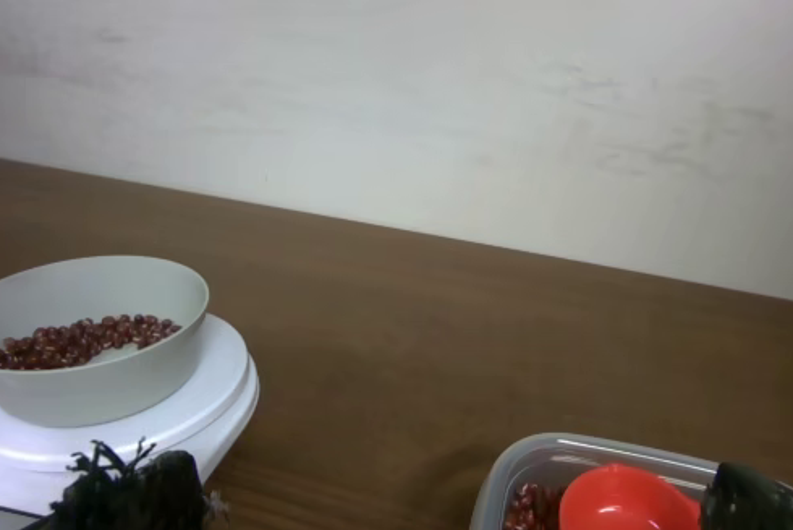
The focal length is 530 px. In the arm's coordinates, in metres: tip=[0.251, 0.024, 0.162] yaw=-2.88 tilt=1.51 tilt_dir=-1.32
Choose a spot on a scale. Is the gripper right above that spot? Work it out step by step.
Scale: pixel (8, 456)
Where the gripper would land: below the picture
Offset right in the picture ≈ -0.210 m
Offset up in the picture ≈ 0.120 m
Picture right, in the arm's axes = (cos(yaw), sin(yaw)) = (cos(-2.88), sin(-2.88)) = (-0.966, -0.259)
Picture up, in the arm's axes = (-sin(yaw), cos(yaw)) = (0.259, -0.966)
Move = offset right × picture right + offset up × picture up = -0.210 × (-0.966, -0.259) + 0.120 × (0.259, -0.966) = (0.234, -0.062) m
Goal = tip + move = (0.251, 0.024) + (0.234, -0.062) = (0.485, -0.038) m
Length of the move = √(0.234² + (-0.062)²) = 0.242 m
Lined up (within 0.02 m)? 0.242 ≥ 0.02, so no
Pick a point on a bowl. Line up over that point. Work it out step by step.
Bowl: pixel (96, 289)
Where the gripper would land: below the picture
Offset right in the picture ≈ -0.223 m
Offset up in the picture ≈ 0.225 m
Picture right, in the arm's axes = (cos(yaw), sin(yaw)) = (cos(-2.88), sin(-2.88)) = (-0.966, -0.259)
Picture up, in the arm's axes = (-sin(yaw), cos(yaw)) = (0.259, -0.966)
Move = offset right × picture right + offset up × picture up = -0.223 × (-0.966, -0.259) + 0.225 × (0.259, -0.966) = (0.274, -0.160) m
Goal = tip + move = (0.251, 0.024) + (0.274, -0.160) = (0.525, -0.136) m
Length of the move = √(0.274² + (-0.160)²) = 0.317 m
Lined up already (within 0.02 m)? 0.317 ≥ 0.02, so no
